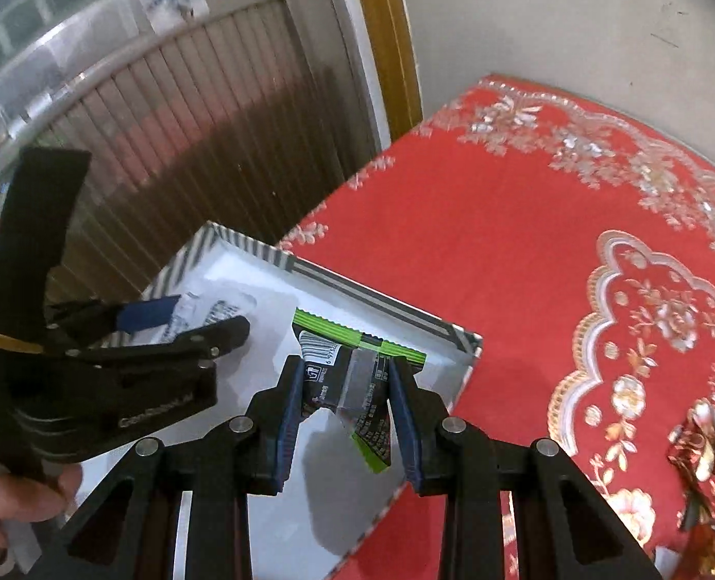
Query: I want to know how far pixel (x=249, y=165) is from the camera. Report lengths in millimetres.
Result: 414 millimetres.
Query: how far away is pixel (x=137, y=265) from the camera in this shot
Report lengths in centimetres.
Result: 33.7 centimetres.
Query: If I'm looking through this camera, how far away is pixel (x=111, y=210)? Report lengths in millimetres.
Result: 281 millimetres.
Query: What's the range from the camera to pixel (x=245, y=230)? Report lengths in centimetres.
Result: 46.1 centimetres.
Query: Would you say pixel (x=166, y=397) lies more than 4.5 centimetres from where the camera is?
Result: Yes.
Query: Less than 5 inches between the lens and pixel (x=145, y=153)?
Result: No.
